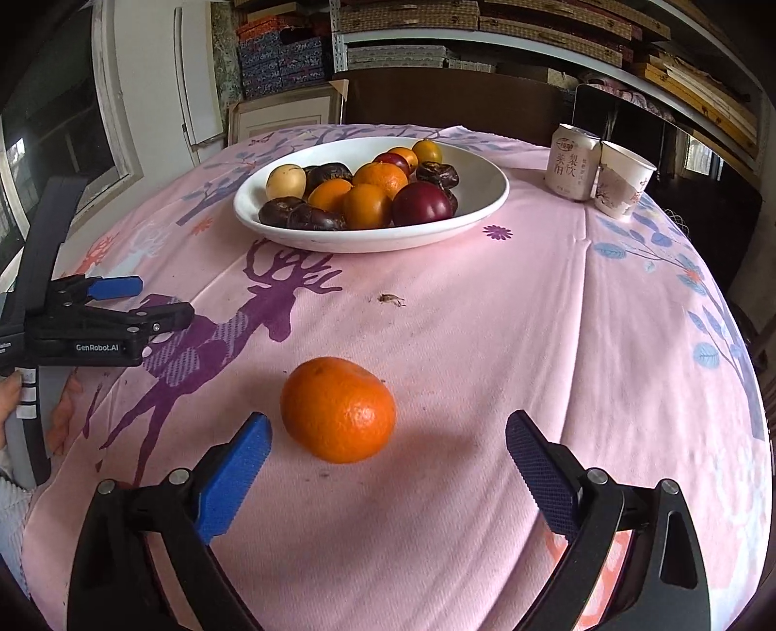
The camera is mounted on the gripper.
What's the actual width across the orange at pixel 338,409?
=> roughly 4.6 centimeters
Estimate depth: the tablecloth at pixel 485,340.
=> roughly 16.2 centimeters
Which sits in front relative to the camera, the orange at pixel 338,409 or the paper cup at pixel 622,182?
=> the orange
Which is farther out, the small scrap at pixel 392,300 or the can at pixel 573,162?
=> the can
